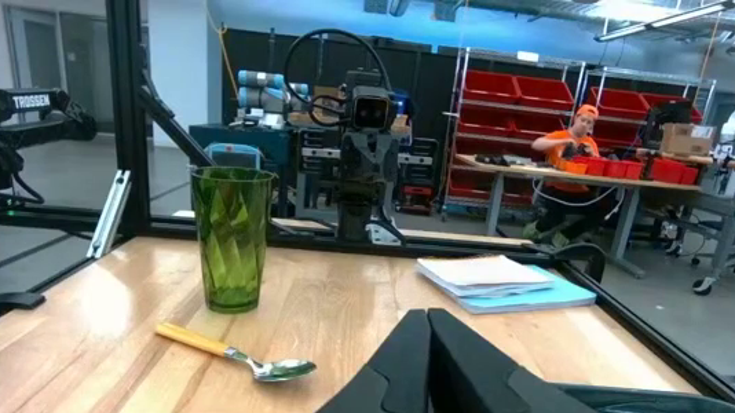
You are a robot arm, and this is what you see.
Query: Distance-wise, which is closer to the fingertips: the cup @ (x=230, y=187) or the spoon @ (x=282, y=371)?
Result: The spoon
